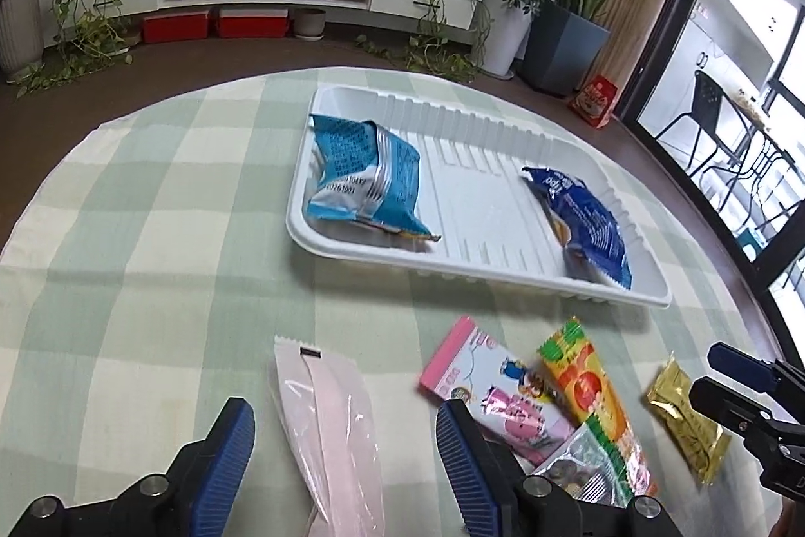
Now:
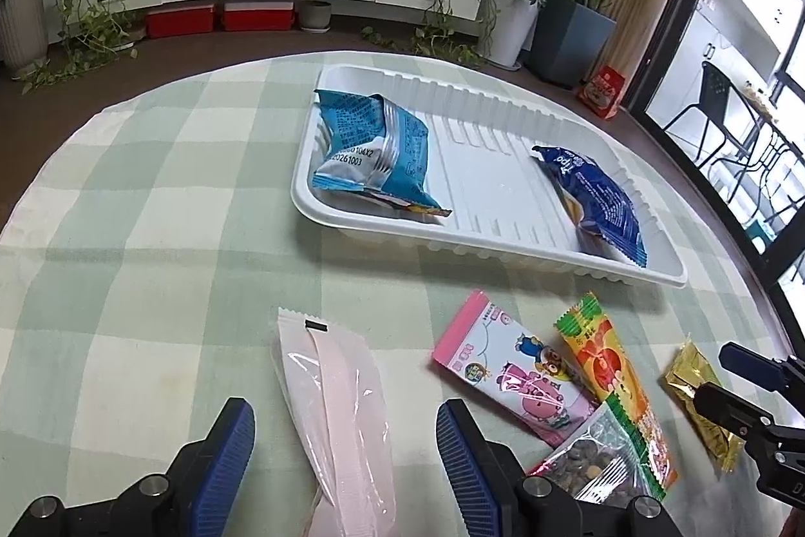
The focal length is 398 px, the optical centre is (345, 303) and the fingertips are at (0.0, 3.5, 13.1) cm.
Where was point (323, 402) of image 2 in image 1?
[317, 426]
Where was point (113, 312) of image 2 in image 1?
[114, 335]
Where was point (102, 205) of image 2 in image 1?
[101, 226]
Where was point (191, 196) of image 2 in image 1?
[188, 220]
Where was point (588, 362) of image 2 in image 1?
[570, 385]
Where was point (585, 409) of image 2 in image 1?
[565, 430]
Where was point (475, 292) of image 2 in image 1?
[462, 318]
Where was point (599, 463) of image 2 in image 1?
[578, 481]
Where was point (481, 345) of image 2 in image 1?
[467, 370]
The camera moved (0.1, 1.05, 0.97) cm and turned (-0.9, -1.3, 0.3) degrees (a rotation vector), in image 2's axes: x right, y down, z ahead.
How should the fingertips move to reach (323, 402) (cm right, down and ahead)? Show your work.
In image 1: (317, 426)
Lens distortion: too large to triangulate
Depth ≈ 14.5 cm
Right of the camera = (x − centre x) × depth ÷ focal length = (323 − 345) × 14.5 ÷ 398 = -0.8 cm
Down from the camera = (y − centre y) × depth ÷ focal length = (402 − 303) × 14.5 ÷ 398 = 3.6 cm
From the fingertips = (right, down, depth) − fingertips = (-0.8, 3.6, 14.5) − (0.0, 3.5, 13.1) = (-0.8, 0.1, 1.4) cm
Between the fingers? maybe
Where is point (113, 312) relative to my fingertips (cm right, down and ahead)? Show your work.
In image 1: (114, 335)
Lens distortion: too large to triangulate
Depth ≈ 17.9 cm
Right of the camera ≈ -11.9 cm
Down from the camera ≈ 0.5 cm
From the fingertips = (right, down, depth) − fingertips = (-11.9, 0.5, 17.9) − (0.0, 3.5, 13.1) = (-11.9, -3.0, 4.8) cm
Between the fingers? no
